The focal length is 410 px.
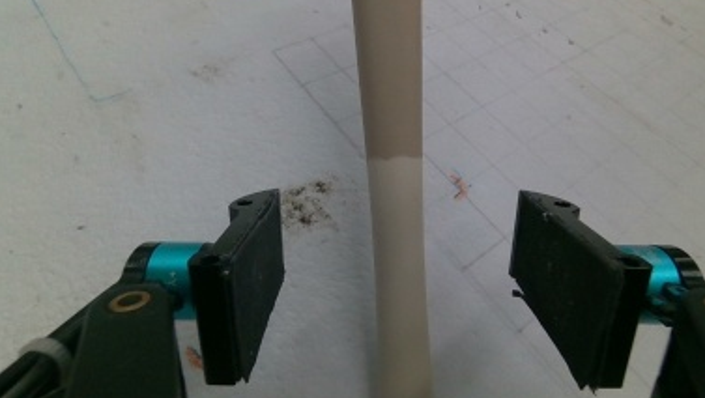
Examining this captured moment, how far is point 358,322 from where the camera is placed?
0.379ft

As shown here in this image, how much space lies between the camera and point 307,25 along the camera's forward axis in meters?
0.187

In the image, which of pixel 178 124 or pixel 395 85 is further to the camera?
pixel 178 124

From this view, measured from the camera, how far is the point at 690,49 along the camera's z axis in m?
0.214

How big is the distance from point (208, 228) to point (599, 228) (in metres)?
0.133

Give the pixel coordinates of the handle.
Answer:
(389,116)

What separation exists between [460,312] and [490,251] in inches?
0.97

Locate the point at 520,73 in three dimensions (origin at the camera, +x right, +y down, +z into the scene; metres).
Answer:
(0.078, -0.058, 0.186)

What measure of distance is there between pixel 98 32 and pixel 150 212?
0.094 metres

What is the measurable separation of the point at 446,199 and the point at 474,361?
54mm

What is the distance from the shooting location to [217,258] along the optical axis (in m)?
0.067

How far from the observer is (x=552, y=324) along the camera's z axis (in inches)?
3.20

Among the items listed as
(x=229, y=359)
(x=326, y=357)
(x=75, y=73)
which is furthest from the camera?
(x=75, y=73)

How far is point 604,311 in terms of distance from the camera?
2.57 inches

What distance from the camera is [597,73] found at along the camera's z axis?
0.192m

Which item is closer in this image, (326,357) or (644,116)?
(326,357)

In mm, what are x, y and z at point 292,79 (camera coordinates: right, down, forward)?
(-24, -49, 166)

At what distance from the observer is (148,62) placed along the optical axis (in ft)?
0.533
